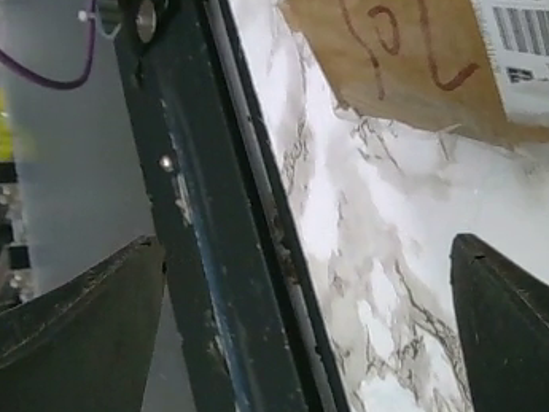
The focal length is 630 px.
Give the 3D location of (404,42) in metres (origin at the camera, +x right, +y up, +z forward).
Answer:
(0.033, 0.042, 0.154)

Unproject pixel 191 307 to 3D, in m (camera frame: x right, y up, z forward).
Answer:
(-0.053, -0.066, 0.420)

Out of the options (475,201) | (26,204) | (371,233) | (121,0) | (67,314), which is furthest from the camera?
(26,204)

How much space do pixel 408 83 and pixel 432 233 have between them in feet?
0.290

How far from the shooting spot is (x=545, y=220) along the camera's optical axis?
196mm

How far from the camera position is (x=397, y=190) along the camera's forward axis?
0.833 ft

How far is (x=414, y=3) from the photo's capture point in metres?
0.141

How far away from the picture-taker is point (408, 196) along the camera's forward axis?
0.816ft

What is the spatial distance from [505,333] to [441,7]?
0.240ft

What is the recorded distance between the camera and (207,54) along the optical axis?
388 mm

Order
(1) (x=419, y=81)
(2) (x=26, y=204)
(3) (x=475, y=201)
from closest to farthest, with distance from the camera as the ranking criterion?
(1) (x=419, y=81) < (3) (x=475, y=201) < (2) (x=26, y=204)

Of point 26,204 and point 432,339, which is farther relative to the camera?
point 26,204

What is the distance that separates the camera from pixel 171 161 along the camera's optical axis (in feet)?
1.410

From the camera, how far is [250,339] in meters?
0.364

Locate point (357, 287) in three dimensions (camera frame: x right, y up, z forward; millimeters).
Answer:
(37, -36, 280)

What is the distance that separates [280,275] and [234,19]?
147mm

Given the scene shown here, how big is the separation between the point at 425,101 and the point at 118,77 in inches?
15.43

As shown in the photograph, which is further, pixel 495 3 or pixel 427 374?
pixel 427 374

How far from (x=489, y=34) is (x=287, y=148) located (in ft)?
0.639

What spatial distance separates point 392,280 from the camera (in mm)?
260

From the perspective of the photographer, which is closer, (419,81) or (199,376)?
(419,81)

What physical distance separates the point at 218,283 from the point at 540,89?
0.947 feet

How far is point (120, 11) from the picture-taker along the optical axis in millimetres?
492
